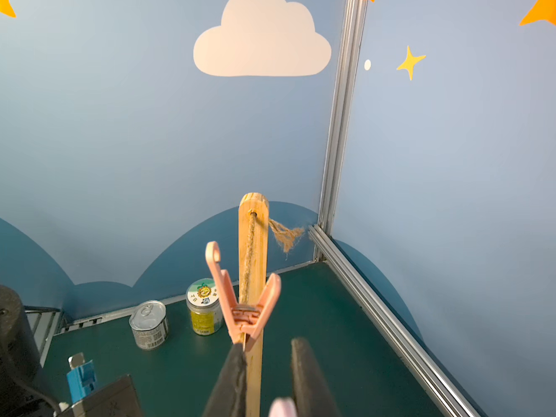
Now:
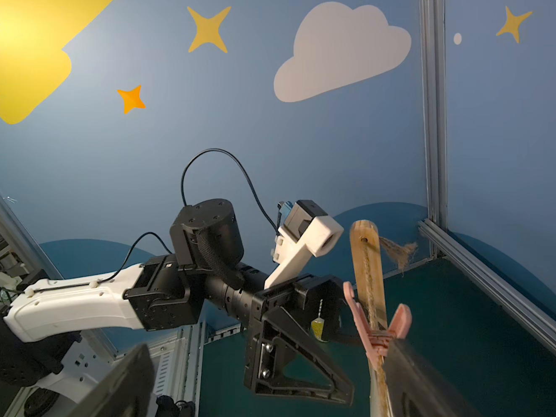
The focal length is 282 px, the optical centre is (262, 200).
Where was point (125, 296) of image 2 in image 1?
moved
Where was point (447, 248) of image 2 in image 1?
[329, 253]
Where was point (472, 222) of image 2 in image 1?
[352, 232]
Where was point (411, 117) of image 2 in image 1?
[319, 126]
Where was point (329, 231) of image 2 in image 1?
moved
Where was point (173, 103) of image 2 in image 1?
[60, 26]
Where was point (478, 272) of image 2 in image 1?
[349, 276]
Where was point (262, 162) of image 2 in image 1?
[166, 131]
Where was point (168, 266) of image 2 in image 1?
moved
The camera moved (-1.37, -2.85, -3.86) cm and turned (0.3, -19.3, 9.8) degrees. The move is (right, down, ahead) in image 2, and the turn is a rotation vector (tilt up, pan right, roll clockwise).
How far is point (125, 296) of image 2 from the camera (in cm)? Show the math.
Match in image 1: it moved, so can't triangulate
Estimated depth ≈ 33.0 cm
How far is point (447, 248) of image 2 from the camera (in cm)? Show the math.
Match in image 1: (329, 253)
Lens distortion: small
Corrected for the turn = (329, 253) rotated by (-0.3, 19.3, -9.8) degrees = (453, 240)
Parallax in y = 240 - 248 = -8 px, too small to triangulate
Estimated depth ≈ 71.9 cm
